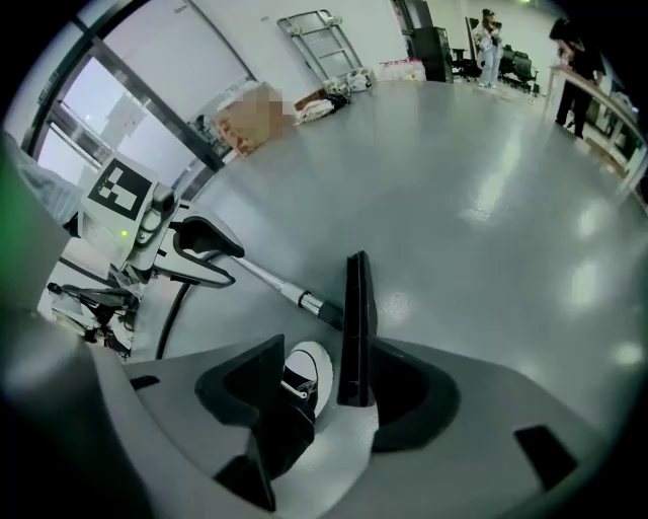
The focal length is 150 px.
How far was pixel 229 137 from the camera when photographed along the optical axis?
1.015 metres

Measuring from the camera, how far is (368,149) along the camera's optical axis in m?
0.523

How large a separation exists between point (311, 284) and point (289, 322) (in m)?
0.107

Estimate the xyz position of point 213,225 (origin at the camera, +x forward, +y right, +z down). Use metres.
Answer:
(0.185, -0.154, -0.052)

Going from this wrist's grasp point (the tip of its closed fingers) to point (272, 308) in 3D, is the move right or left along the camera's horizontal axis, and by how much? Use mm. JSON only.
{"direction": "left", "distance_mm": 126}

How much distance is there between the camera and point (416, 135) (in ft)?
1.519

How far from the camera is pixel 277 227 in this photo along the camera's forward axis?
1.678ft

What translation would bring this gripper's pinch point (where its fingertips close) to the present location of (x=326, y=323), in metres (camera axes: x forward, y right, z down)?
(0.208, 0.014, 0.077)

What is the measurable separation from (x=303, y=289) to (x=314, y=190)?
1.211 feet

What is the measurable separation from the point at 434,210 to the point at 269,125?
5.255 feet

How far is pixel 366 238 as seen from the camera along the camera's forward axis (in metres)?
0.360

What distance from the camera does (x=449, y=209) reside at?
0.301m

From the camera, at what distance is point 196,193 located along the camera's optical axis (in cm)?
145.2

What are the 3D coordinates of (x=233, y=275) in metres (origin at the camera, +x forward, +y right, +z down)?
(0.509, -0.325, 0.045)

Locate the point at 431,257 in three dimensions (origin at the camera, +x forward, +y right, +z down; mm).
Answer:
(280, 224, -10)

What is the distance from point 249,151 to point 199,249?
4.898ft

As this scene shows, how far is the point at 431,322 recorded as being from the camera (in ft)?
0.767

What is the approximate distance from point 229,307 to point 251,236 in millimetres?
271

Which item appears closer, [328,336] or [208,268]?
[208,268]

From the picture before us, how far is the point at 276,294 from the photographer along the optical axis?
1.305 ft

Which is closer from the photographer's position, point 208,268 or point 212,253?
point 208,268

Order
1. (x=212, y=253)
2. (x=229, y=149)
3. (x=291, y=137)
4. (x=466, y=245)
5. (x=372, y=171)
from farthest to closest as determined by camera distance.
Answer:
(x=229, y=149) > (x=291, y=137) > (x=212, y=253) > (x=372, y=171) > (x=466, y=245)

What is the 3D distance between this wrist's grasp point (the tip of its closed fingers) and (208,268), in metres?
0.158

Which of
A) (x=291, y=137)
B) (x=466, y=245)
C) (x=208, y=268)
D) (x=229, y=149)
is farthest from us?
(x=229, y=149)

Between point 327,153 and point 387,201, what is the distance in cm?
43.7

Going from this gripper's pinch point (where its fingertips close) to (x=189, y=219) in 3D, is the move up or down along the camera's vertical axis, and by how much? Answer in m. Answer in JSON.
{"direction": "up", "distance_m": 0.110}

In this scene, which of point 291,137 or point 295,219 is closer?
point 295,219
